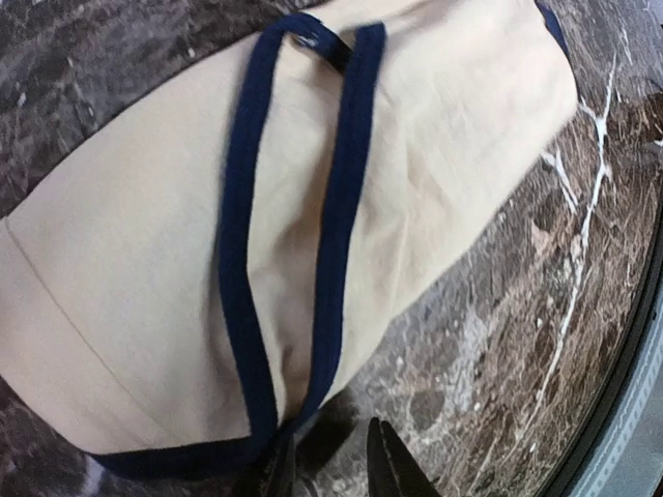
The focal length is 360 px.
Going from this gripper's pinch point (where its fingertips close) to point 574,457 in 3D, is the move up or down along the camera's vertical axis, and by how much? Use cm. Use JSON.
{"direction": "down", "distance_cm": 8.1}

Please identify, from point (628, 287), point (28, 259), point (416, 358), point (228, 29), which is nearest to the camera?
point (28, 259)

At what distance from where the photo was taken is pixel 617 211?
16.8 centimetres

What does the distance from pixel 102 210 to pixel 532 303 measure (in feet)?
0.514

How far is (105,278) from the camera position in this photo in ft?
0.227

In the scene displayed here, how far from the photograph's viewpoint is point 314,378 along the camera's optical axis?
0.277 ft

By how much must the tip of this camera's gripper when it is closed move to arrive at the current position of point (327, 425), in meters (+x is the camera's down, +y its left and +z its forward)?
(-0.001, 0.001, 0.007)

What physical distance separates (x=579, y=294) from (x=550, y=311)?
1.18 inches

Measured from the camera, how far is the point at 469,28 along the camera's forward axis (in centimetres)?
10.3

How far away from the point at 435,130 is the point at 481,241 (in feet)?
0.151

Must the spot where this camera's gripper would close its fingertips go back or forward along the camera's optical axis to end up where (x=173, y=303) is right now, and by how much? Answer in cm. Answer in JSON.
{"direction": "back", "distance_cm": 1.7}

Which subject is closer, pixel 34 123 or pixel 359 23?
pixel 34 123

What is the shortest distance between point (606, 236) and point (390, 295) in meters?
0.163

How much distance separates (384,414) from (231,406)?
0.052 metres

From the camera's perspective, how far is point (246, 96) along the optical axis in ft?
0.259

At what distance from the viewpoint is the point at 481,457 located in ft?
0.415

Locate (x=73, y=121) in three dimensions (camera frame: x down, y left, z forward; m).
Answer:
(-0.033, 0.064, 0.072)

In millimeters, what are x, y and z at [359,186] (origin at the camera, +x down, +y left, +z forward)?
(-15, -9, 86)

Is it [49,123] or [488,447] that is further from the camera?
[488,447]

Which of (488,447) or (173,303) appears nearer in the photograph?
(173,303)

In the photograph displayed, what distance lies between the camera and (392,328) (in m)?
0.106

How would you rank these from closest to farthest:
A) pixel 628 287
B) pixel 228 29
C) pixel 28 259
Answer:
pixel 28 259 < pixel 228 29 < pixel 628 287

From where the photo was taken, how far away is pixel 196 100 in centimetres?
7.7

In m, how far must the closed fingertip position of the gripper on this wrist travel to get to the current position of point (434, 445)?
0.050

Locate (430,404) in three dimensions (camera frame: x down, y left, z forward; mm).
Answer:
(54, -38, 114)

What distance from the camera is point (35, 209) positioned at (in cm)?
6.5

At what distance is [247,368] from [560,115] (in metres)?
0.159
